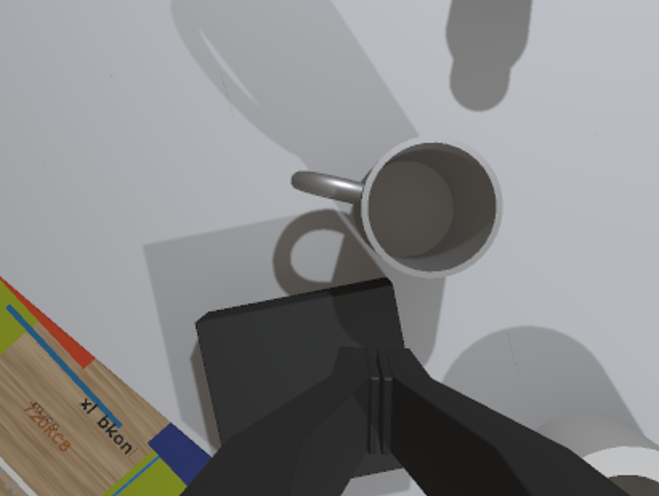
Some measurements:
Camera-to-point at (359, 177) range? (in inches) Digits only. 12.6
Can you tell how far the mug near (420, 204) is from the camera? (in inches) Digits only. 12.5
How far is the box near (292, 350) away from the point at (2, 230)? (in inches) Digits only. 7.8
What is the distance between the camera and the point at (634, 214)? (in inches) Digits only. 12.6
Tell me if the point at (79, 236) is nearer to the camera than 5.1 in. nope
Can you measure the mug near (420, 204) to the point at (153, 389)? (in inches) Digits only. 8.1
distance from camera to the box near (292, 350)? (in inches) Digits only. 11.6
